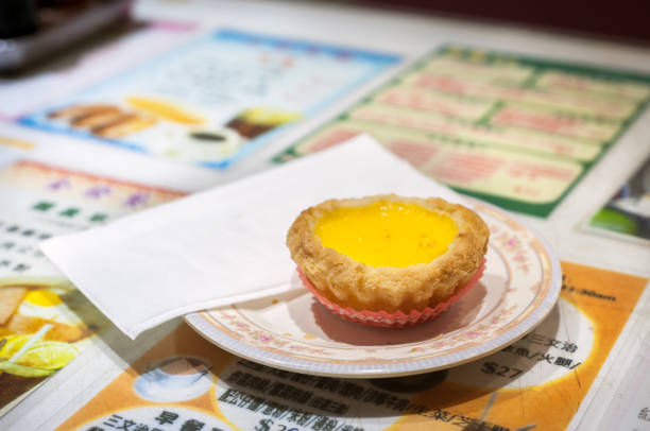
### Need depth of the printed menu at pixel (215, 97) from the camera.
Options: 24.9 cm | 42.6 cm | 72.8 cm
72.8 cm

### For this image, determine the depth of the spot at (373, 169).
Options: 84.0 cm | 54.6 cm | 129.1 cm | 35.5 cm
54.6 cm

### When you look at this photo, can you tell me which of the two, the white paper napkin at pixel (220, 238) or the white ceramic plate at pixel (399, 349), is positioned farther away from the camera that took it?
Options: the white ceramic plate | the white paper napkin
the white paper napkin

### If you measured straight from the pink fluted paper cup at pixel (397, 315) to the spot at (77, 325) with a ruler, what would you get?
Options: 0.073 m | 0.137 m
0.137 m

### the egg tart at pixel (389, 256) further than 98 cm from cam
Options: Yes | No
No

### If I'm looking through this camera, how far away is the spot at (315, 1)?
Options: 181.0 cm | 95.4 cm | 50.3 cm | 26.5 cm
95.4 cm

